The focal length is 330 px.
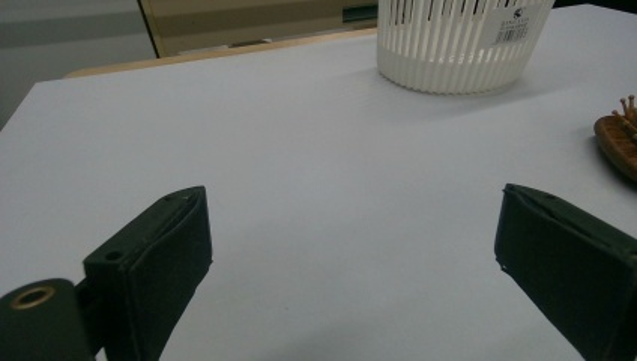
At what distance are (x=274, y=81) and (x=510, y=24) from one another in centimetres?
21.3

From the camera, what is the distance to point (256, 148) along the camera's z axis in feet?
0.789

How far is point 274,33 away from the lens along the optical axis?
141.6cm

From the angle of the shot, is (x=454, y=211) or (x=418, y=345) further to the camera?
(x=454, y=211)

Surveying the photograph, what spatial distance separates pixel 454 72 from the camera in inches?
11.04

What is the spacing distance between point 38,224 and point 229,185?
10.8cm

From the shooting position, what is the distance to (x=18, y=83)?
1.157 m

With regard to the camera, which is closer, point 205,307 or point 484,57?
point 205,307

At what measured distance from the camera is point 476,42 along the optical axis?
26.3 centimetres

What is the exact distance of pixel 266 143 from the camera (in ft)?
0.803

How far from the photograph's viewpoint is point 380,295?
0.481 feet

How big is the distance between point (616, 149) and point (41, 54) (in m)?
1.541

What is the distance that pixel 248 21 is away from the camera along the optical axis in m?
1.345

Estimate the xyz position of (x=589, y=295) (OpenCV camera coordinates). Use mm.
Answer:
(56, 24, 67)

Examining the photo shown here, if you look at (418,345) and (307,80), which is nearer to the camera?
(418,345)

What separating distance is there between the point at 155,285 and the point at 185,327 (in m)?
0.084

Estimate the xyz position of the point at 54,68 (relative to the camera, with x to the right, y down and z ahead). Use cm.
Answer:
(-95.5, -40.4, 116.8)

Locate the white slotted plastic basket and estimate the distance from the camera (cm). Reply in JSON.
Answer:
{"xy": [458, 41], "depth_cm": 26.2}
